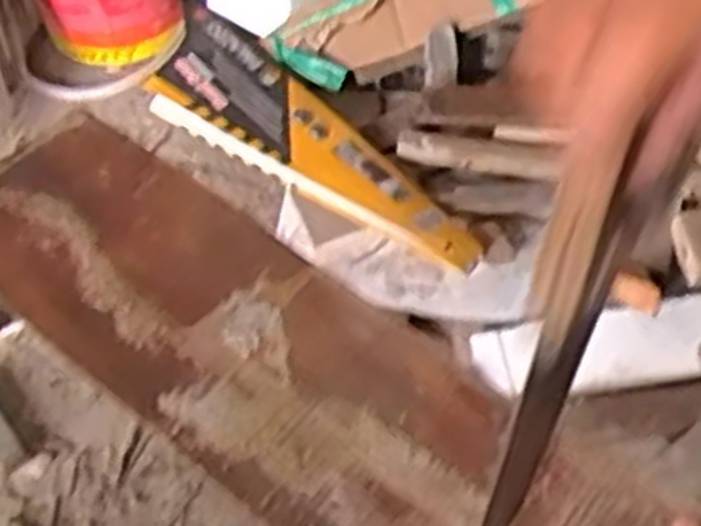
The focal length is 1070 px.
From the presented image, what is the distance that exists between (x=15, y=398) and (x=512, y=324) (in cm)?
36.0

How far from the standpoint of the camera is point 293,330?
1.760 feet

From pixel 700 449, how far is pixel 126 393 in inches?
15.51

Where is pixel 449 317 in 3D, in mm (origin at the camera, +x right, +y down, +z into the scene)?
(73, 40, 790)

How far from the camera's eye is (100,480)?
73.9 centimetres

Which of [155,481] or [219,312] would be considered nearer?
[219,312]

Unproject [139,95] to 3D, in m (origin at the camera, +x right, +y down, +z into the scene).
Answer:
(-0.183, -0.146, 0.932)

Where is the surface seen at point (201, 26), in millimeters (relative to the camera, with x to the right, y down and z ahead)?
(-126, -201, 905)

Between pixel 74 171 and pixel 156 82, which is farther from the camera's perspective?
pixel 156 82

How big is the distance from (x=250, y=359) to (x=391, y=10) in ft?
1.421

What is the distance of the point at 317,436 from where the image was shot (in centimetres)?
50.0

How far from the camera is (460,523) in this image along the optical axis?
0.471 metres

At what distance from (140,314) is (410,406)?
5.70 inches

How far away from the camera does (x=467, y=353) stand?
2.536 feet

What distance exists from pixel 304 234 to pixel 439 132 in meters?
0.135

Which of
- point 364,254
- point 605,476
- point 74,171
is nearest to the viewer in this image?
point 74,171

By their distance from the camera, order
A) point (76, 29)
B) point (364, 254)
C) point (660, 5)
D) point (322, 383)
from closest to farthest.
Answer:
point (660, 5), point (322, 383), point (364, 254), point (76, 29)

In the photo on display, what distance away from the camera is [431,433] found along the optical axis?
1.636 feet

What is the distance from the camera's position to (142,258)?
0.569 m

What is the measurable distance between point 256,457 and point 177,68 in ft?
1.527

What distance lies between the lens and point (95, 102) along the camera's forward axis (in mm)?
927

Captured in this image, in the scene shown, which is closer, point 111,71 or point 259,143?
point 259,143

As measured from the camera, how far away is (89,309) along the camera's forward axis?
552 mm
